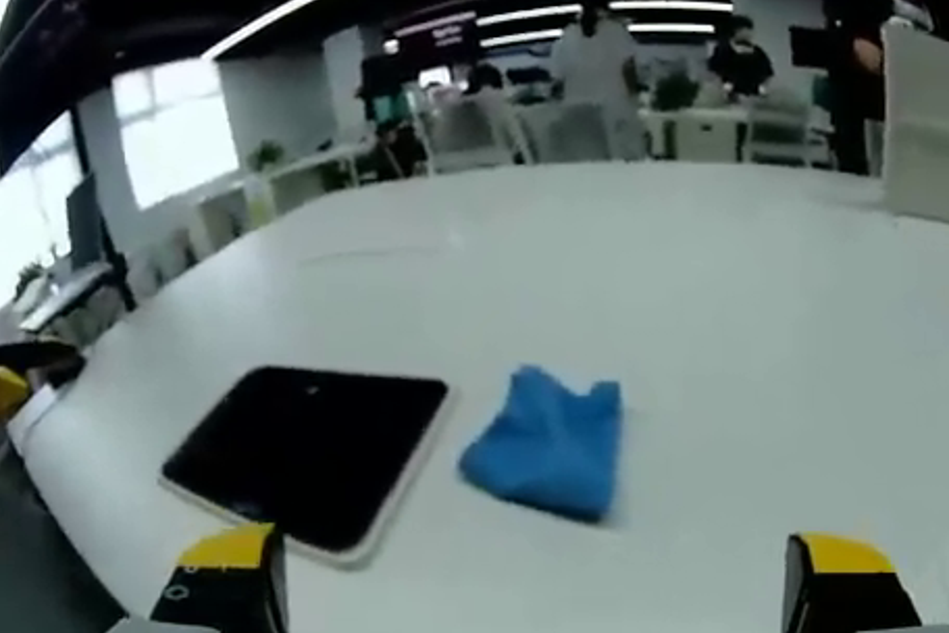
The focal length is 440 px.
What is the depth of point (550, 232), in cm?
61.6
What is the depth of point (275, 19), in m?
3.954
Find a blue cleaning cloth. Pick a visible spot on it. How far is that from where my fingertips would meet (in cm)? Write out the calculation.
Where the fingertips would meet: pixel (551, 521), depth ≈ 12.8 cm
Blue cleaning cloth: pixel (544, 454), depth ≈ 24.1 cm
Ahead = object depth - fingertip depth = 24.1 - 12.8 = 11.3 cm
Right of the fingertips ≈ 0.5 cm
Down from the fingertips ≈ 0.8 cm
Total distance = sqrt(ahead^2 + right^2 + down^2) = sqrt(11.3^2 + 0.5^2 + 0.8^2) = 11.3 cm
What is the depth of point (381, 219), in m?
0.846
